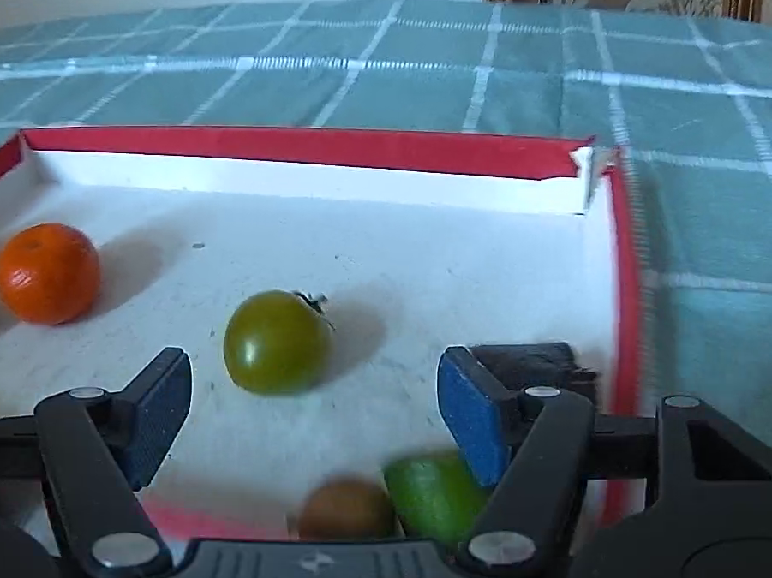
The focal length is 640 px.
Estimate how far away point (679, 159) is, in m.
0.306
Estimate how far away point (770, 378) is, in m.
0.181
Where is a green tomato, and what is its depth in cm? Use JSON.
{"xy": [276, 347], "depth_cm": 19.6}
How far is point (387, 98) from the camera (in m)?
0.405
